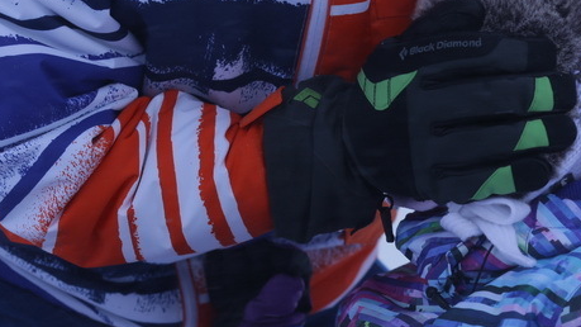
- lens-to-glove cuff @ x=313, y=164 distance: 1.21 m
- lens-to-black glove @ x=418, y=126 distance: 1.18 m
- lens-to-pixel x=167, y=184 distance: 1.22 m
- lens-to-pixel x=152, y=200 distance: 1.22 m
